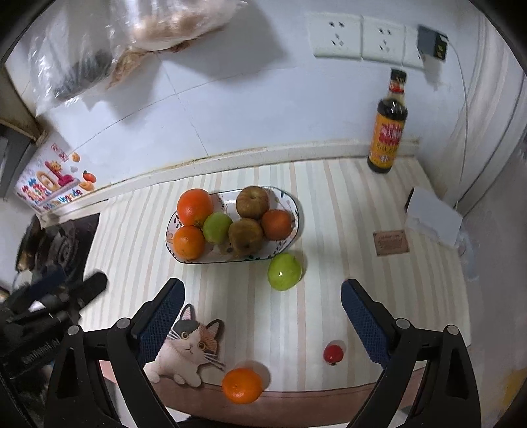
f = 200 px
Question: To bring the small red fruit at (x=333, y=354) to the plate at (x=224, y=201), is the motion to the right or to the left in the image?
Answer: Left.

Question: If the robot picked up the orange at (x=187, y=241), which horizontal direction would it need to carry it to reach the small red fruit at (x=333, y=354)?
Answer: Right.

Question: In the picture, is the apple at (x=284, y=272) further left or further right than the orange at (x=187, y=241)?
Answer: Right.

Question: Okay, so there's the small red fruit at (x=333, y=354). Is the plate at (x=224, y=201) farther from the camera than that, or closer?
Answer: Farther.

